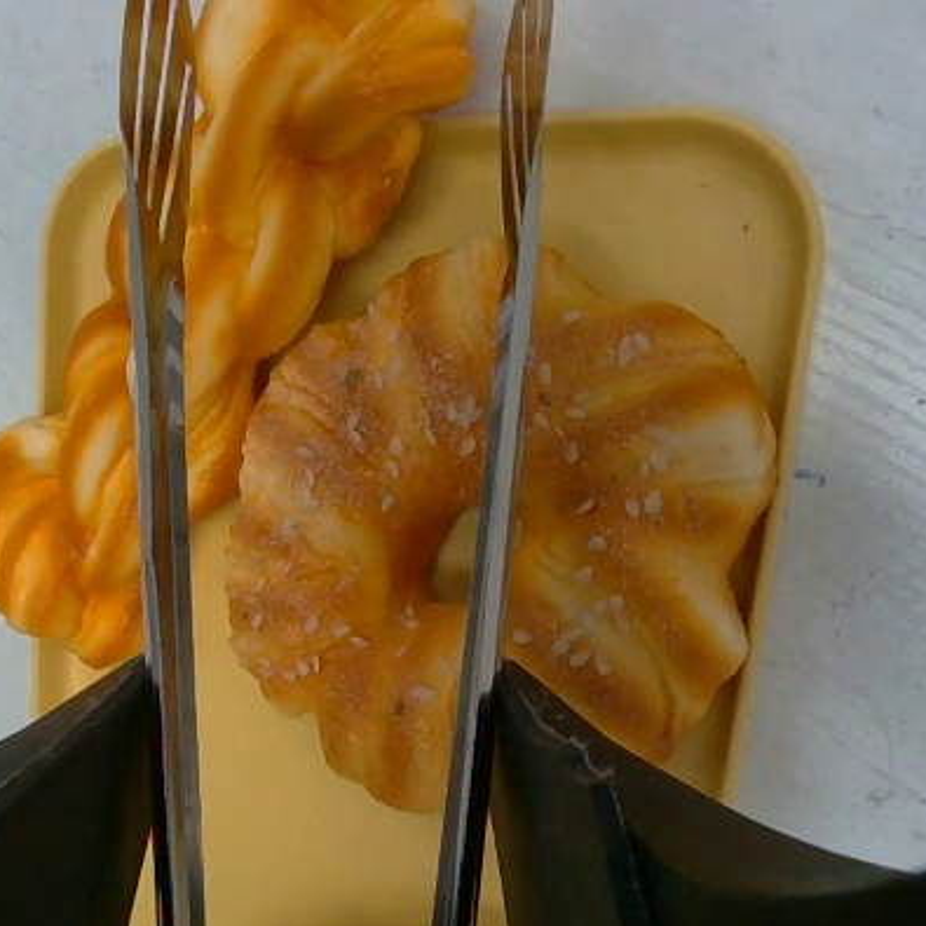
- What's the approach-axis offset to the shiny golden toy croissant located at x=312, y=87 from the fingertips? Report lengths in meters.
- About 0.136 meters
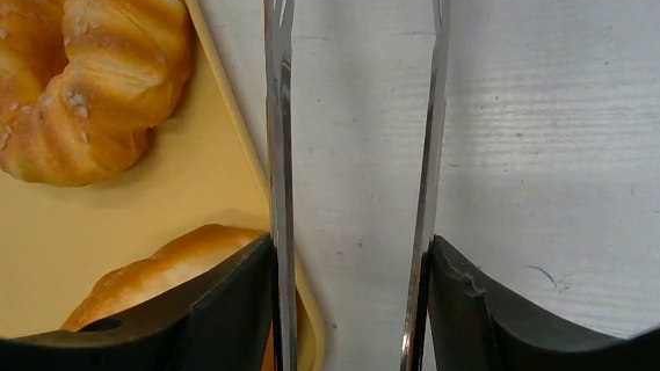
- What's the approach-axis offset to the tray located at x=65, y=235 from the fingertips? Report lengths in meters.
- About 0.060 meters
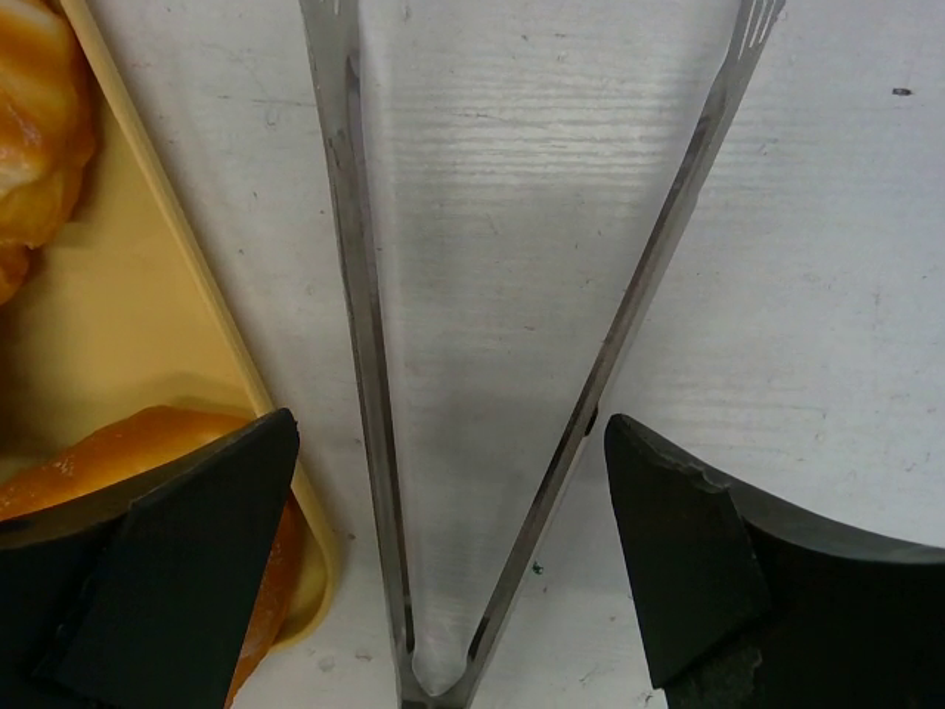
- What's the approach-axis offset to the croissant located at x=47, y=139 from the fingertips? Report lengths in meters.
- About 0.053 meters
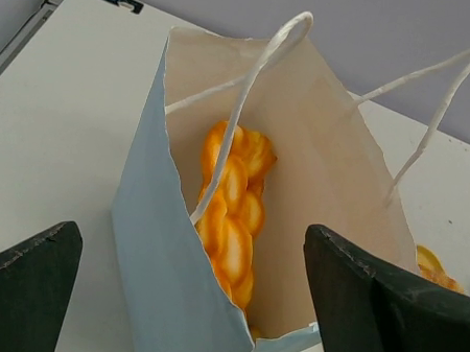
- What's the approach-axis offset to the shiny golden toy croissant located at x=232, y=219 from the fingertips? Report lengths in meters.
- About 0.112 meters
